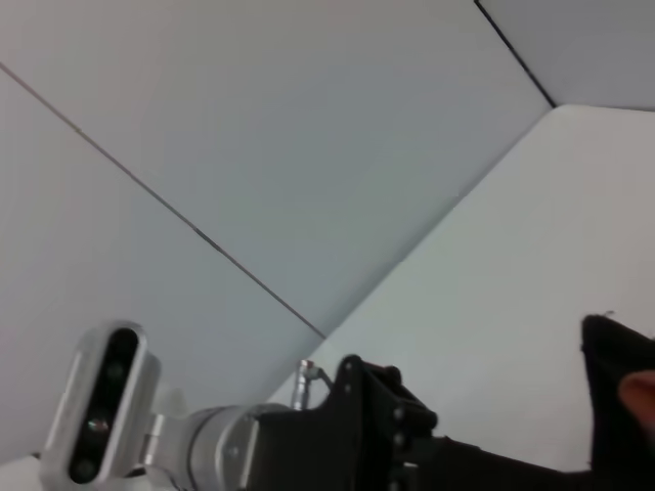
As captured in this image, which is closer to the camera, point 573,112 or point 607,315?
point 607,315

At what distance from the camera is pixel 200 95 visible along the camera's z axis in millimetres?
664

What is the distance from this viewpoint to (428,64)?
28.79 inches

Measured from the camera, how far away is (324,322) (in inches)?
30.38

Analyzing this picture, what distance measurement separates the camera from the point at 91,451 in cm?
31.5

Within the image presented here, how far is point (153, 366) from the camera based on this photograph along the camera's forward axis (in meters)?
0.343

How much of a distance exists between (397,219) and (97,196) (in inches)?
13.61

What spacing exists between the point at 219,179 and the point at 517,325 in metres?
0.354

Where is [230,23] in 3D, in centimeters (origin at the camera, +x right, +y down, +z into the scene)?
(-10.9, -23.6, 65.6)

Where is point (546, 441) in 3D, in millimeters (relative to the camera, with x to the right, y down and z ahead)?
(149, 137, 441)

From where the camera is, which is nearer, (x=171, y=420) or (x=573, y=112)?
(x=171, y=420)

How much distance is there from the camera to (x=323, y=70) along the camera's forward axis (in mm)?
696

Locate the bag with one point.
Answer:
(619, 409)

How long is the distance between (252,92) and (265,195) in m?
0.115

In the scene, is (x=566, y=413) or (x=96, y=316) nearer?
(x=566, y=413)

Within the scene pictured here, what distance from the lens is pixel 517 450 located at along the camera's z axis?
45.3 cm

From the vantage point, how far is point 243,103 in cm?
67.9

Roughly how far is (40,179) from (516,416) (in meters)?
0.508
